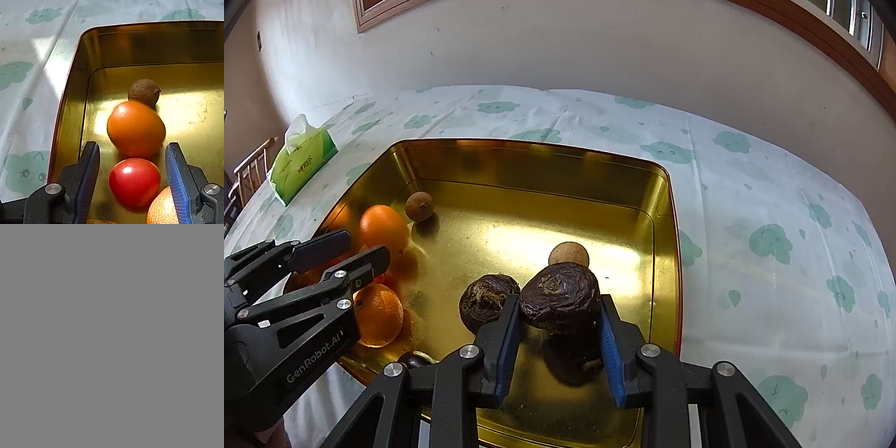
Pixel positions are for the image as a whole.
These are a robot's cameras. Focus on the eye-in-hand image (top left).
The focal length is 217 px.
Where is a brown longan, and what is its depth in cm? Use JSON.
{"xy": [143, 92], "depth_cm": 16.5}
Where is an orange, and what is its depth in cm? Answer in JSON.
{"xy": [135, 129], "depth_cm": 12.8}
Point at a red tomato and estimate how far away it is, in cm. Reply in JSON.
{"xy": [135, 182], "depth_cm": 11.6}
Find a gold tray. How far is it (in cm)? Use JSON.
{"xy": [194, 43], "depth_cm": 19.2}
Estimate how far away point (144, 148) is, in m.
0.134
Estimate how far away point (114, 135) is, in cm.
13.3
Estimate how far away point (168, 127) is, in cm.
16.9
